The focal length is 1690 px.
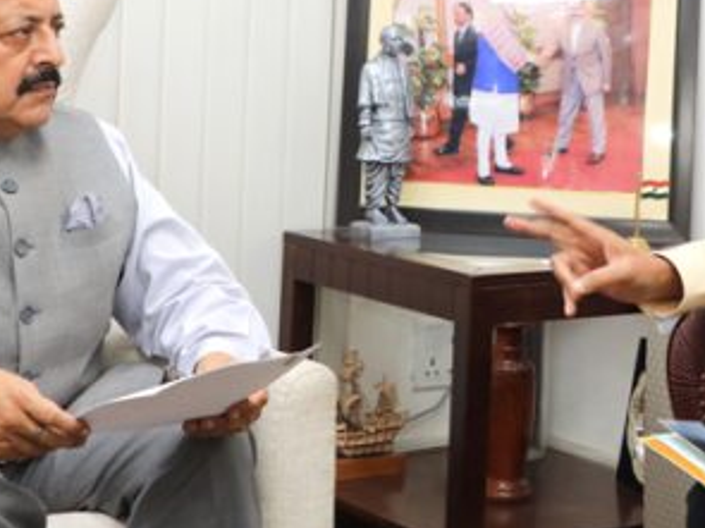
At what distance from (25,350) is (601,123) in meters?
1.44

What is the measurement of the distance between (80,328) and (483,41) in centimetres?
131

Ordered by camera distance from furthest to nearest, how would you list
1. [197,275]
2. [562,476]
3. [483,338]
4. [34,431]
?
[562,476] → [483,338] → [197,275] → [34,431]

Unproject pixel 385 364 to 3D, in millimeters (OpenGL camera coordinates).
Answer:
(76, -225, -3811)

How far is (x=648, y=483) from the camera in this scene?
3.06 metres

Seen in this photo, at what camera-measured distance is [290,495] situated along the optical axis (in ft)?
7.10

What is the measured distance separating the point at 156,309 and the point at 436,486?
1216 mm

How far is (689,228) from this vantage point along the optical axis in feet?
10.8

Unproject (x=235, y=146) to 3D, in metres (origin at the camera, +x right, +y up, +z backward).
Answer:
(-0.25, 0.25, -3.69)

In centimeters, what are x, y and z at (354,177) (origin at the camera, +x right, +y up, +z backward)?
(1, 17, -337)

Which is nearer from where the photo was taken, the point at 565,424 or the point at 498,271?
the point at 498,271

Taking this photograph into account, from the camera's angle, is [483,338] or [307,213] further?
[307,213]

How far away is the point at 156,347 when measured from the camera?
239cm

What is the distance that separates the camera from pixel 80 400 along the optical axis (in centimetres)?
231

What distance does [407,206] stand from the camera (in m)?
3.35

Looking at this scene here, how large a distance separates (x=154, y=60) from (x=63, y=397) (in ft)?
4.65

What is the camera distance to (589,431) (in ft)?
11.9

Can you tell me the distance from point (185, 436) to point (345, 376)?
4.91 feet

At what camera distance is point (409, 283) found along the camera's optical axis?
3.08 meters

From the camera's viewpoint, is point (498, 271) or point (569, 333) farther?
point (569, 333)

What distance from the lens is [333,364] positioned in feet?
12.7

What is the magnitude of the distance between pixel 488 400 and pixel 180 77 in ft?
3.54

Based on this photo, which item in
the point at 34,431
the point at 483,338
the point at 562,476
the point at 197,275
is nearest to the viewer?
the point at 34,431
